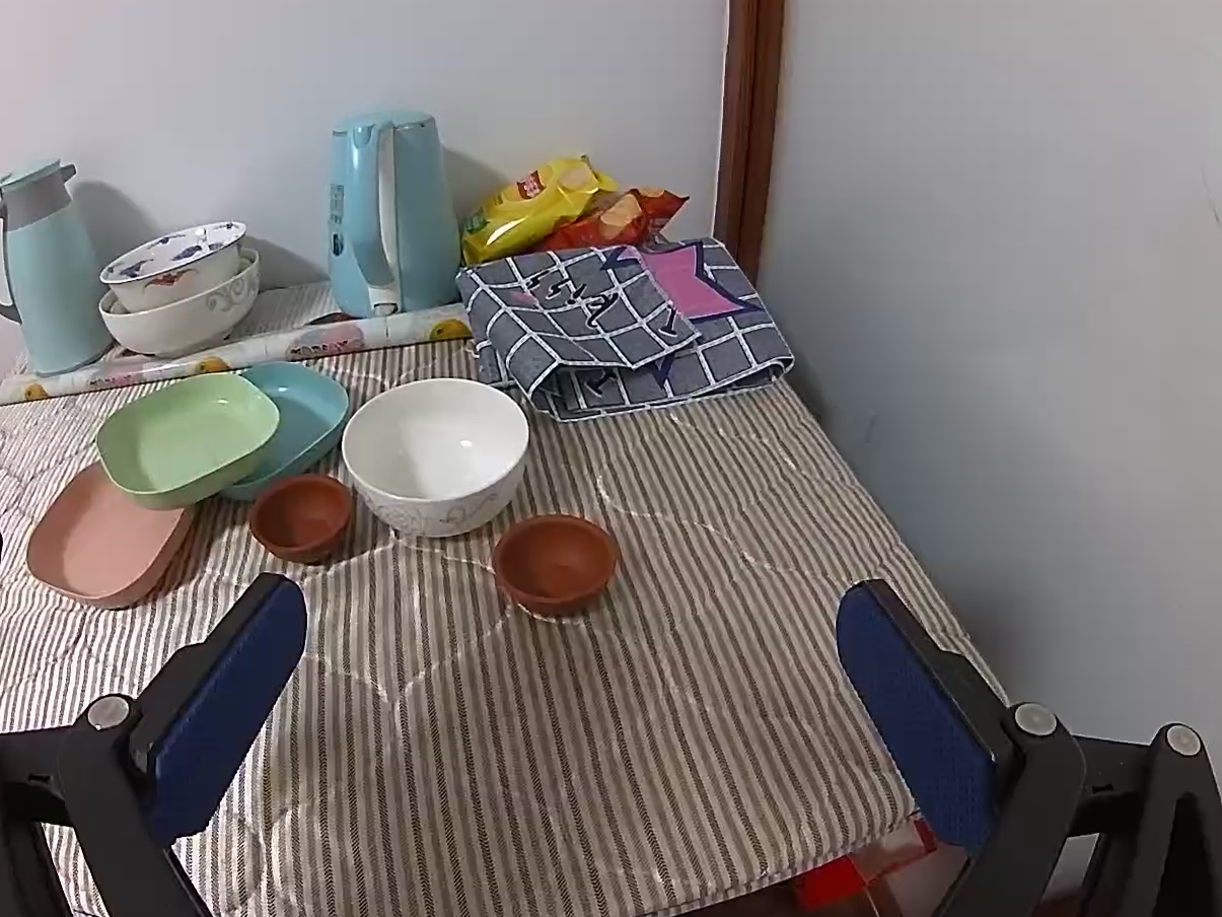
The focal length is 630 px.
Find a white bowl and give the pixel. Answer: (436, 455)
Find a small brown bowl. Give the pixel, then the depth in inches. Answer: (558, 561), 15 inches
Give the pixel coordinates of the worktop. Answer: (561, 777)
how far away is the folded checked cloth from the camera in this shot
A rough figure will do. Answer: Roughly 22 inches from the viewpoint.
